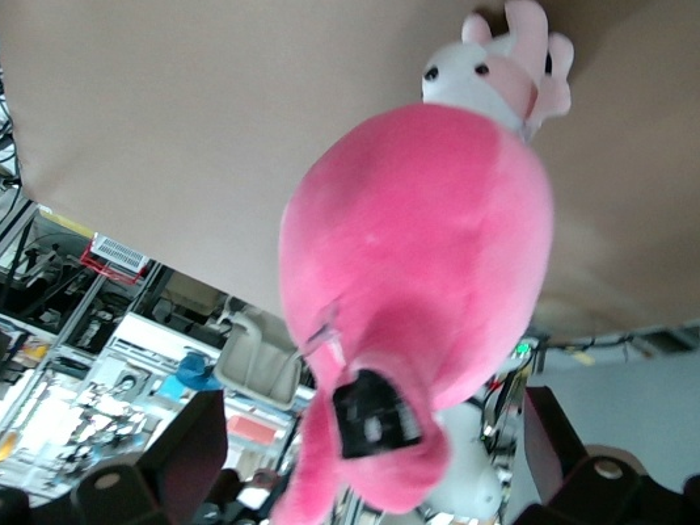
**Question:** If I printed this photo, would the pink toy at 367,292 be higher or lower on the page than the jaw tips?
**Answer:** higher

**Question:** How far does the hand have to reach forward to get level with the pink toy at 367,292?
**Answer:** approximately 9.7 cm

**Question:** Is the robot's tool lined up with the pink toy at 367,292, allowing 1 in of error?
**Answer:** yes

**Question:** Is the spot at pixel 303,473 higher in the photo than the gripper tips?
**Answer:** no

